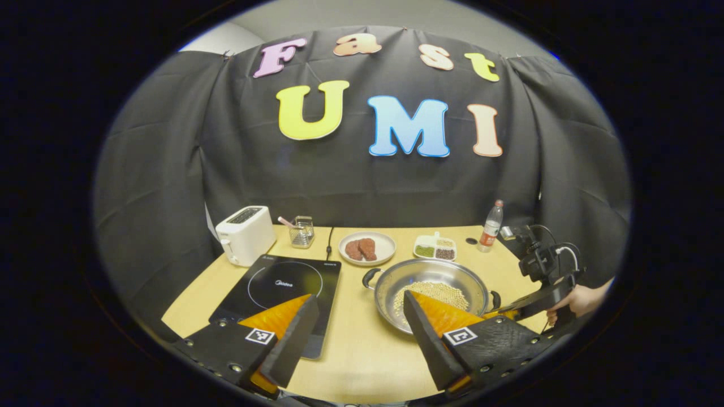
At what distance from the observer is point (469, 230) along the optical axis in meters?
0.81

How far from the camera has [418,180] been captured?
783 mm

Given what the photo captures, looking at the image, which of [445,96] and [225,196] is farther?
[225,196]

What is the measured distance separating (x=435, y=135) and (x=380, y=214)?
49.2cm

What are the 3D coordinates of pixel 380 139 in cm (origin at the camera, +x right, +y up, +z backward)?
(8.4, 32.8, -72.3)

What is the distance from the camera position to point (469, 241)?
70.6 cm

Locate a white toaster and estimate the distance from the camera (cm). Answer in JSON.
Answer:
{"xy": [245, 234], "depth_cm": 50.5}

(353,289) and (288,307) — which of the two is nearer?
(288,307)

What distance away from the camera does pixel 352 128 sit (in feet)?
2.33

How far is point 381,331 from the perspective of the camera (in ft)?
1.06

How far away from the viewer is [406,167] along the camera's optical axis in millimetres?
764

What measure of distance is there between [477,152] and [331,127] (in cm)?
70.5

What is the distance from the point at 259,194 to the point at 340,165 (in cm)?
46.6

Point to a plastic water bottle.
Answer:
(490,226)

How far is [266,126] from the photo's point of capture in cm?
70.6

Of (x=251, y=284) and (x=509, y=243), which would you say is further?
(x=509, y=243)

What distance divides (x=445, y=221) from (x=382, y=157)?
48.5 centimetres

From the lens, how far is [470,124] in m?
0.66

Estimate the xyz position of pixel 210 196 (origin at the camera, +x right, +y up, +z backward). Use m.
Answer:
(-0.945, 0.076, -0.833)

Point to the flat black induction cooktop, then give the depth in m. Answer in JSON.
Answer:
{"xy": [280, 282], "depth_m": 0.421}
